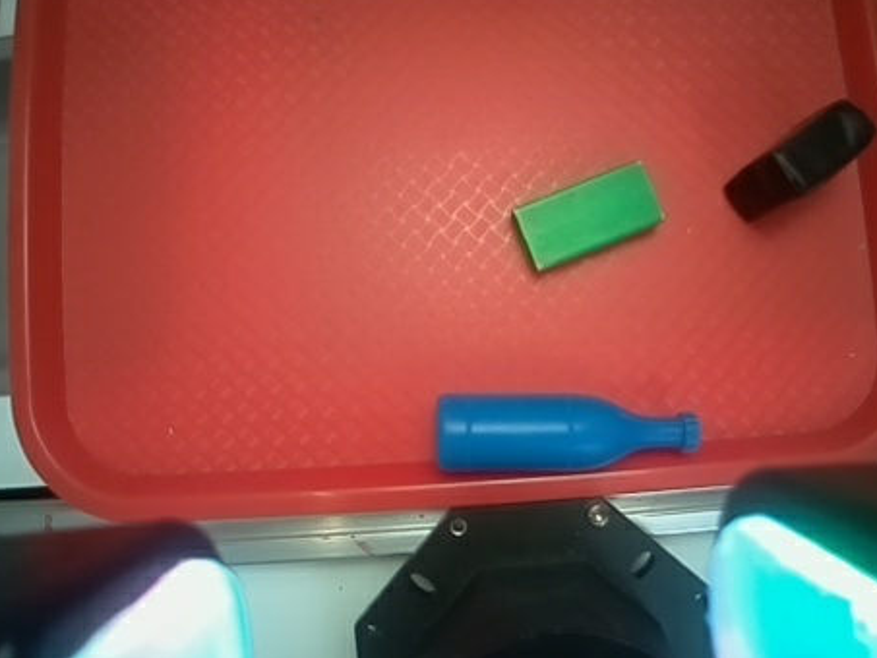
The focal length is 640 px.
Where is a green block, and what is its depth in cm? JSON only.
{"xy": [589, 215], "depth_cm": 28.2}
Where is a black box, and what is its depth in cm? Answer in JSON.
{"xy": [798, 161], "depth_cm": 25.3}
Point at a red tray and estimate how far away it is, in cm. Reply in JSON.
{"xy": [285, 484], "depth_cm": 26.9}
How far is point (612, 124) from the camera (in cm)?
29.5
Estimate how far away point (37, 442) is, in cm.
26.3
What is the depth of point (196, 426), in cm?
28.0
